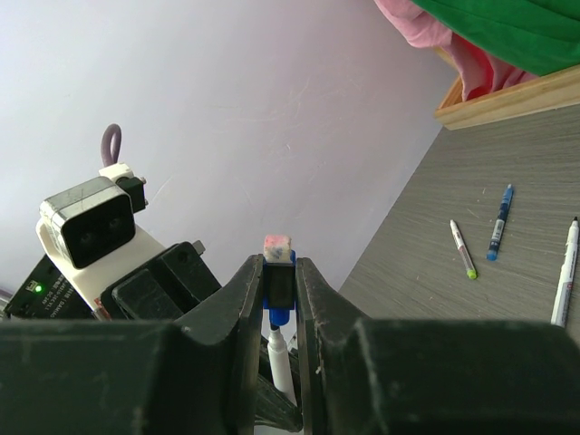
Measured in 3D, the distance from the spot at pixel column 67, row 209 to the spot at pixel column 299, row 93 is 25.3 inches.
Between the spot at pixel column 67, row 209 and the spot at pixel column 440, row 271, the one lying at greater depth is the spot at pixel column 440, row 271.
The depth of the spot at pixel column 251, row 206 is 30.6 inches.
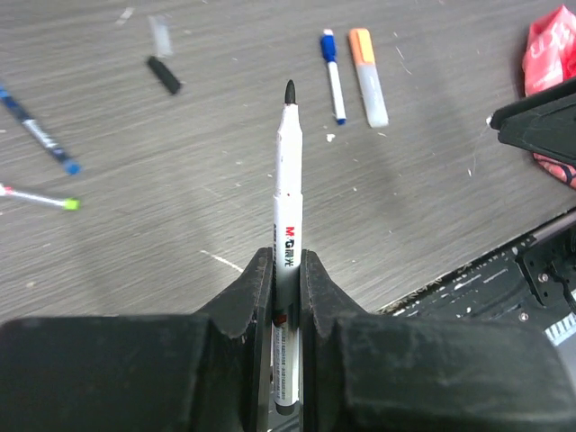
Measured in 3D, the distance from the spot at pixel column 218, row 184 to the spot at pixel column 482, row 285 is 12.7 inches.
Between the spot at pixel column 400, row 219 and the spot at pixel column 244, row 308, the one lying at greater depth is the spot at pixel column 400, row 219.
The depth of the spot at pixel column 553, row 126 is 7.6 inches.
